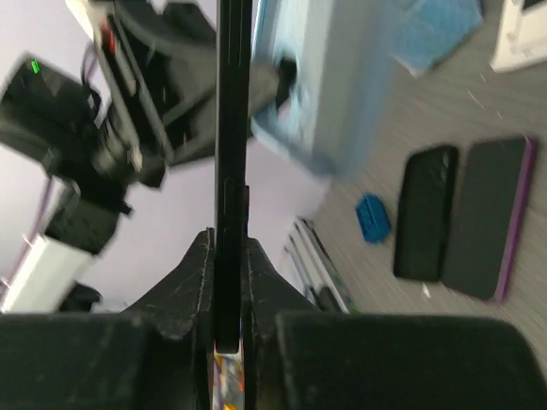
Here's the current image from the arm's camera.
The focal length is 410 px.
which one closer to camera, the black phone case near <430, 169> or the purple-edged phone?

the purple-edged phone

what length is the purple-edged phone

about 14 centimeters

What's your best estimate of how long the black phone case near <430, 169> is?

about 15 centimeters

